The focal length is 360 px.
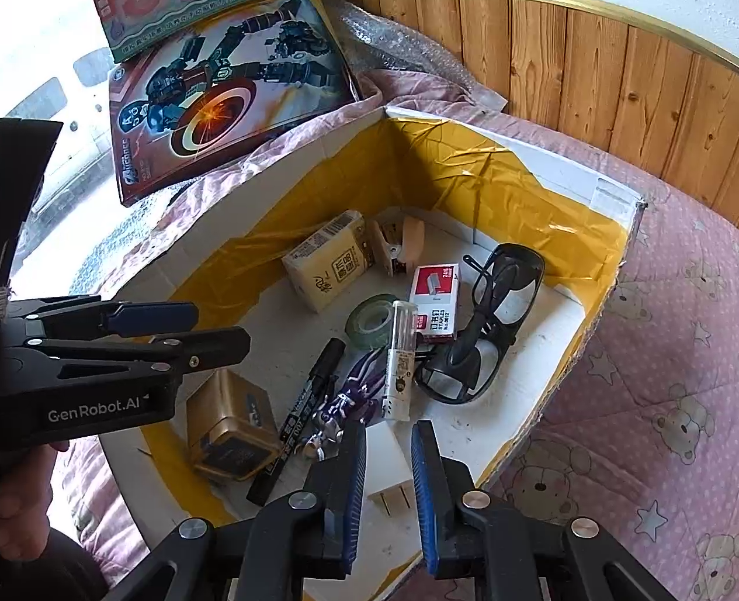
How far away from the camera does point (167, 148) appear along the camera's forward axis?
0.492m

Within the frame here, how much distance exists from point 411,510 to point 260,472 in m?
0.102

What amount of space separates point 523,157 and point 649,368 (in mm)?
190

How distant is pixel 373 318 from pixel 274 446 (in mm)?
119

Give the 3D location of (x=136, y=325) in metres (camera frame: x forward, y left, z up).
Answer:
(0.171, 0.131, -0.011)

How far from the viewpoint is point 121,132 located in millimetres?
481

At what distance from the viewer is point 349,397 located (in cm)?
23.0

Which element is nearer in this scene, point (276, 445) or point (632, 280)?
point (276, 445)

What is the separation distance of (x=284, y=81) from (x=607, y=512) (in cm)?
66.3

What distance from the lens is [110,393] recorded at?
87 mm

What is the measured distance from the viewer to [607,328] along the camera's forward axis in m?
0.248

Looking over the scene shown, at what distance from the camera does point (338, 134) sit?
26.8cm

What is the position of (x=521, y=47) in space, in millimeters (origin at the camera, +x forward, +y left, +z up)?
(414, -221, 394)

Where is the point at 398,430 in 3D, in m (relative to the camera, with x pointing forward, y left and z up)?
(0.225, -0.019, -0.085)

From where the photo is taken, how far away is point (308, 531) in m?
0.067

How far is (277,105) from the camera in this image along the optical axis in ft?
1.646

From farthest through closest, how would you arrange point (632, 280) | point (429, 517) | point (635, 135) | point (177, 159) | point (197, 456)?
point (177, 159) → point (635, 135) → point (632, 280) → point (197, 456) → point (429, 517)

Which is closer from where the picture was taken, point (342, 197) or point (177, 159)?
point (342, 197)

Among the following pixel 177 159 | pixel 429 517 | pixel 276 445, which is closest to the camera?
pixel 429 517

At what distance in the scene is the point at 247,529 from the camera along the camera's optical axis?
0.220 feet

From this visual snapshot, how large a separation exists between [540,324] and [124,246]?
0.548 meters

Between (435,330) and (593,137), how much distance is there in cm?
43.6

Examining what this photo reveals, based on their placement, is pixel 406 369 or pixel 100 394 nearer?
pixel 100 394
